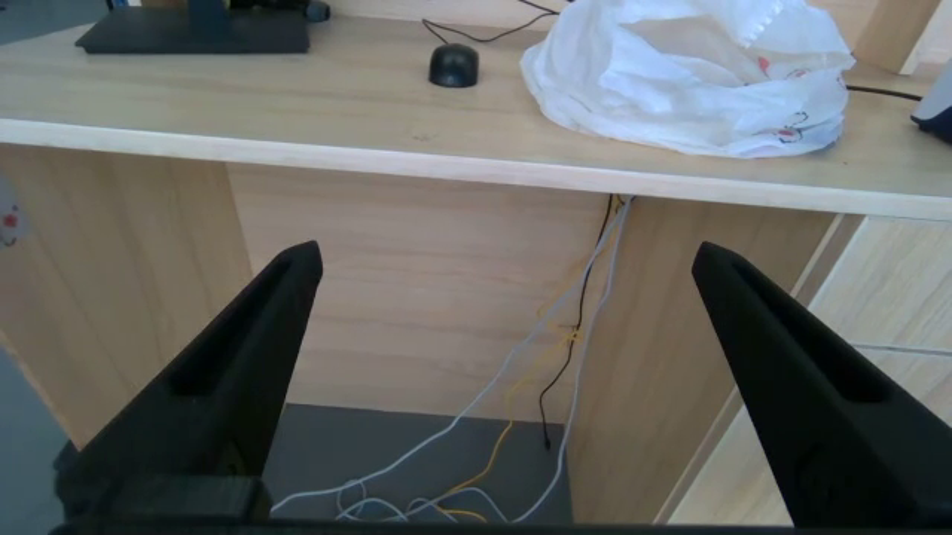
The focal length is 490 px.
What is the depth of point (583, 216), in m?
0.890
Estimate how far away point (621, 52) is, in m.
0.316
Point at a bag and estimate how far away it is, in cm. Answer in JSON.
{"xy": [762, 91], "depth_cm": 35.0}
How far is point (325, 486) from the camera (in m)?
1.126
